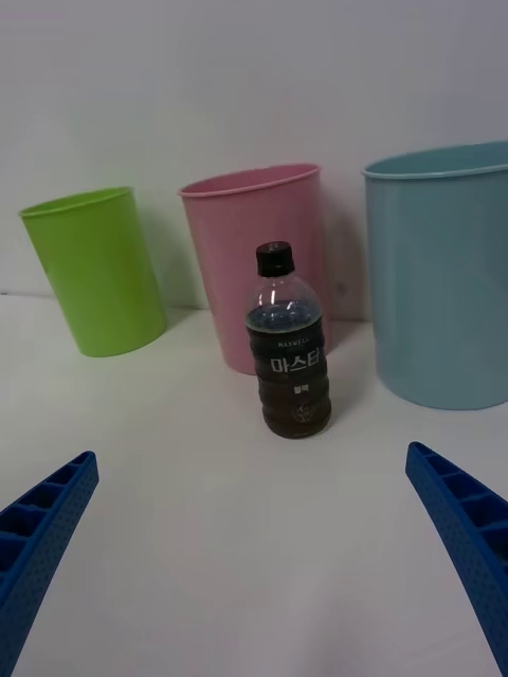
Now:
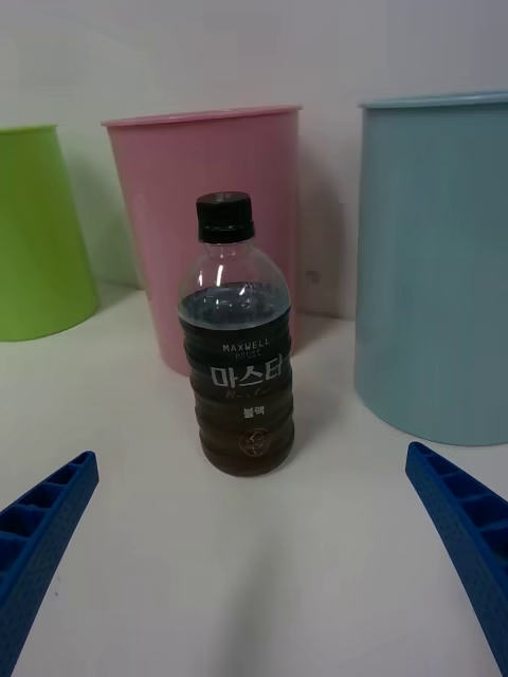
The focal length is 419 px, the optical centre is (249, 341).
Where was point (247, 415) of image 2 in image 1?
[296, 391]
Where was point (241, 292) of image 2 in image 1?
[288, 307]
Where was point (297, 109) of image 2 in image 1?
[319, 171]
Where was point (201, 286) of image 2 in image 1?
[261, 304]
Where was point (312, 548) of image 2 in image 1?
[347, 479]
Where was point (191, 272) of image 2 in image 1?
[253, 296]
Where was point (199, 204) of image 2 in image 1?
[258, 253]
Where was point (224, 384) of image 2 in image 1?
[280, 370]
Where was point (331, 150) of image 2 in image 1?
[348, 192]
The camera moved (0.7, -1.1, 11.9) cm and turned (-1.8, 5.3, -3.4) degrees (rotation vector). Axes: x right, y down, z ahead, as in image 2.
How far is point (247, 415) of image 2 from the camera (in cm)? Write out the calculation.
Same point in image 1: (296, 391)
Lens distortion: small
With the camera's turn undone = (296, 391) rotated by (1.8, -5.3, 3.4) degrees = (254, 379)
Disparity in y = 379 - 415 = -36 px
Pixels from centre = 379 - 341 = 38 px
Depth = (focal length * move down - pixels from centre * move ahead) / disparity = (419 * (-1.1) - 38 * 11.9) / (-36) = (-460.9 - 452.2) / (-36) = -913.1 / (-36) = 25.4 cm
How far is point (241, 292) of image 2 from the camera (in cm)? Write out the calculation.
Same point in image 1: (288, 307)
Lens distortion: small
With the camera's turn undone = (288, 307) rotated by (1.8, -5.3, 3.4) degrees = (252, 295)
Disparity in x = 252 - 241 = 11 px
Pixels from centre = 252 - 249 = 3 px
Depth = (focal length * move right - pixels from centre * move ahead) / disparity = (419 * 0.7 - 3 * 11.9) / 11 = (293.3 - 35.7) / 11 = 257.6 / 11 = 23.4 cm
